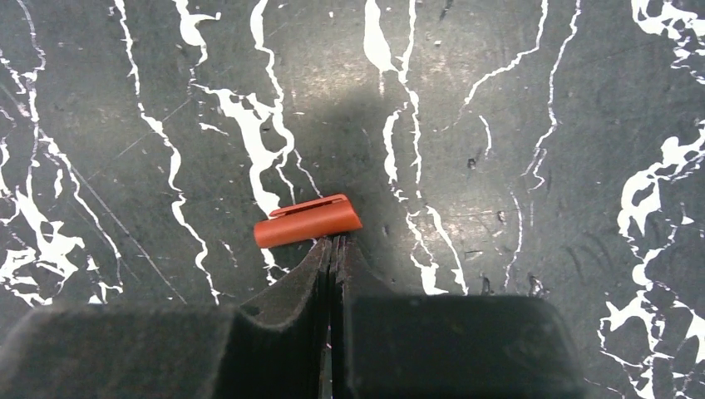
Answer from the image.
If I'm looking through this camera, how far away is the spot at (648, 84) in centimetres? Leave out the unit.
13.6
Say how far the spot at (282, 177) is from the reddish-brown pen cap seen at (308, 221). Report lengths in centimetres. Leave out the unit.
2.2
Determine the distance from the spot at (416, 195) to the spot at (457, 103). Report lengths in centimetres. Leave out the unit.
3.9
